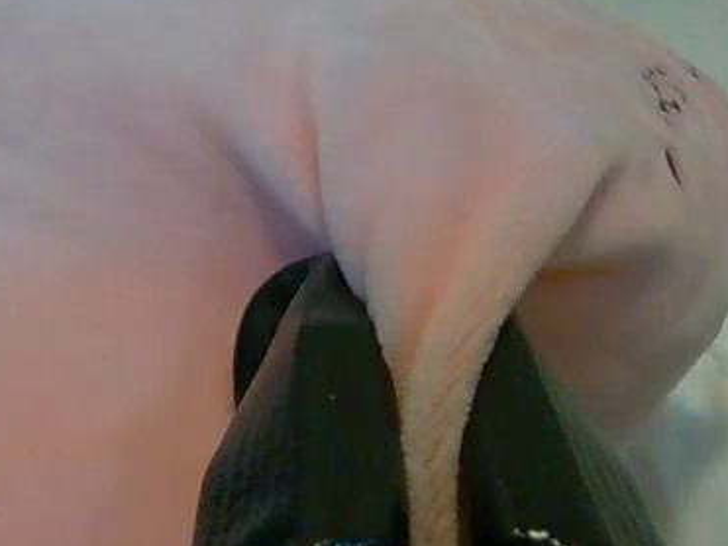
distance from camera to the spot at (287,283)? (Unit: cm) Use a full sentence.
The estimated depth of the spot at (287,283) from the camera is 8.9 cm.

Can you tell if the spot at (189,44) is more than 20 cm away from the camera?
no

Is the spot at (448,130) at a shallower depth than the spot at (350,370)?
no

